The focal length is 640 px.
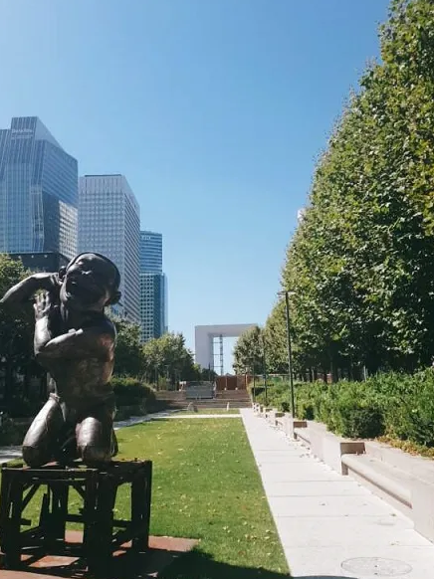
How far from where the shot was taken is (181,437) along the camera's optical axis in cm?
2395

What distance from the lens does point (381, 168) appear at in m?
13.9

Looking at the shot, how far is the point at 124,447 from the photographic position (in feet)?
65.4

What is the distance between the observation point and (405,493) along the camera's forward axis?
356 inches

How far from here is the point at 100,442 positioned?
6491 mm

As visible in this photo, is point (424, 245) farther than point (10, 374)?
No

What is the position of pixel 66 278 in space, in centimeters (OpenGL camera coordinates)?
(-167, 13, -702)

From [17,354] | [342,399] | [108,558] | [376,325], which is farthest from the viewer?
[17,354]

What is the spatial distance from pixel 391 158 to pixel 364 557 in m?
8.87

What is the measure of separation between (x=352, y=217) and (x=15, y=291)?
9400mm

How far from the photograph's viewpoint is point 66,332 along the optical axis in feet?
22.8

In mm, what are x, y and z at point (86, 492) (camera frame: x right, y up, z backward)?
(-1265, -1961, -6215)

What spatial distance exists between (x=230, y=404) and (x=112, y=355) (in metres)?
57.2

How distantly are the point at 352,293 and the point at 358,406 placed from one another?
6.17m

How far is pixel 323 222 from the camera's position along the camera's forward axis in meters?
20.4

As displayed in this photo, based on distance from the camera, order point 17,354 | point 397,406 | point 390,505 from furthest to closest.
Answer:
point 17,354
point 397,406
point 390,505

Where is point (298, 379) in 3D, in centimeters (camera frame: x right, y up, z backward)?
(752, -835, -6028)

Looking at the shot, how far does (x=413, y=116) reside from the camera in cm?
1148

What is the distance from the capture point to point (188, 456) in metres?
17.3

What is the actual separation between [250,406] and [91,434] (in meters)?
55.2

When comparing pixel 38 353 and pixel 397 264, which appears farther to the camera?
pixel 397 264

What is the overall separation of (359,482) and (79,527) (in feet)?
20.3

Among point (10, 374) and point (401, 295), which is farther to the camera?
point (10, 374)
